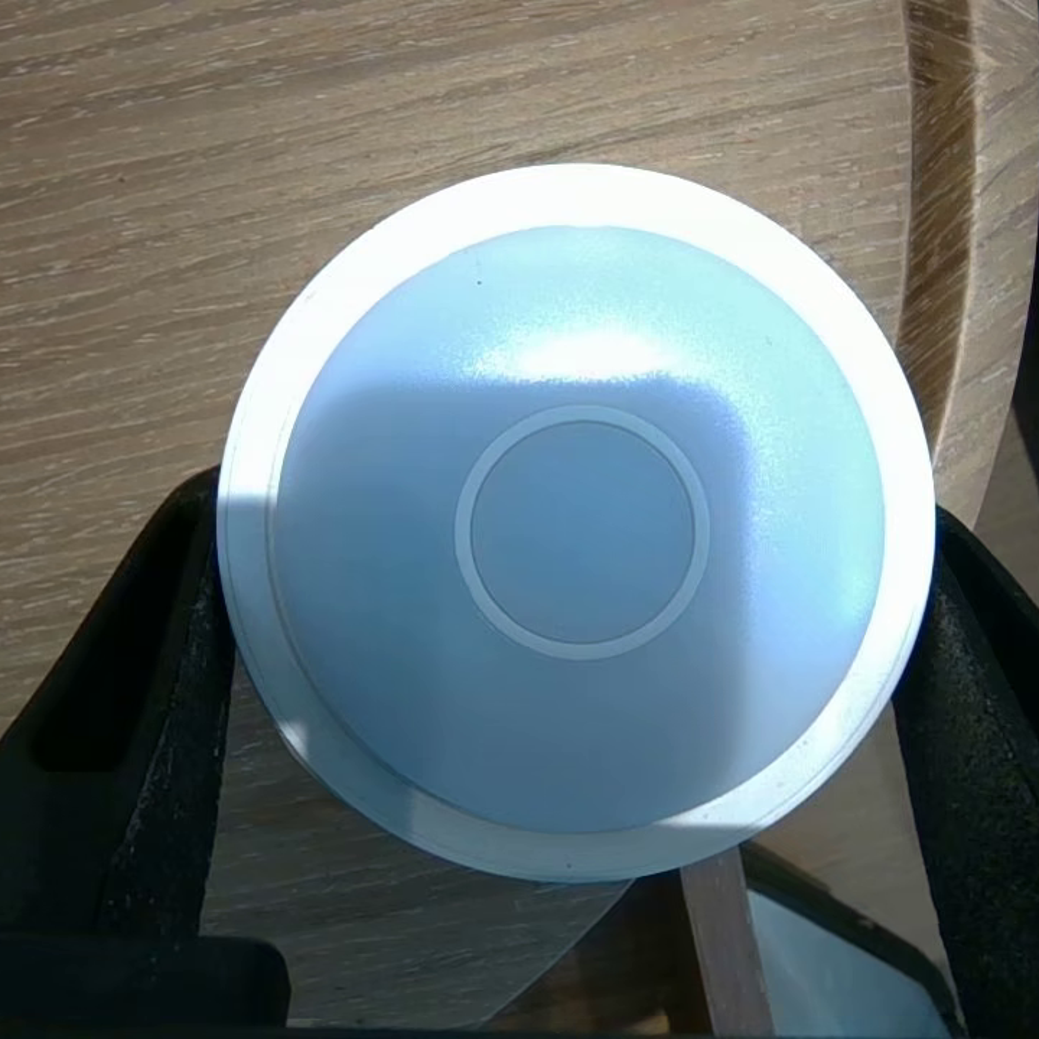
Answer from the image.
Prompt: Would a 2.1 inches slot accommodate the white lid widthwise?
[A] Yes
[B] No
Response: B

